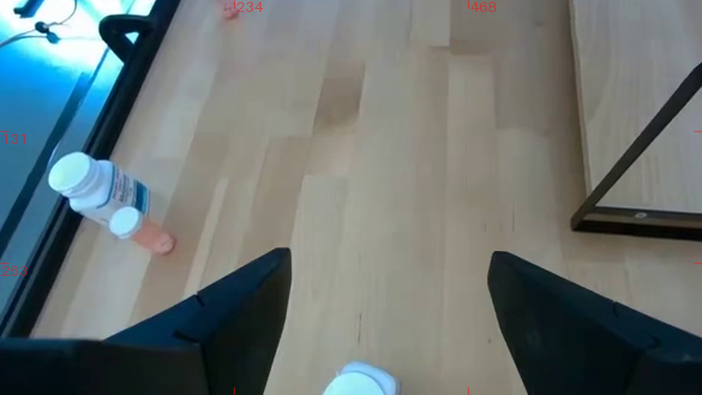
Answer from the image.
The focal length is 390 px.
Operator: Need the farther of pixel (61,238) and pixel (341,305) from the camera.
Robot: Pixel (61,238).
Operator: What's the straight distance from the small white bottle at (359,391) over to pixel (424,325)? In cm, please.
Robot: 10.4 cm.
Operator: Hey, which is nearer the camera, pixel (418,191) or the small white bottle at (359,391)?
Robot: The small white bottle at (359,391).
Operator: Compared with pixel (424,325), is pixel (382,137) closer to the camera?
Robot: No.
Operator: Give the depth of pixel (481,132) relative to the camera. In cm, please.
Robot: 38.1 cm.
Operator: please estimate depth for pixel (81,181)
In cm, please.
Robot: 33.5 cm.
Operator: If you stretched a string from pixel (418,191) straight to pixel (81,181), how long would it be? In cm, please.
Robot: 29.8 cm.
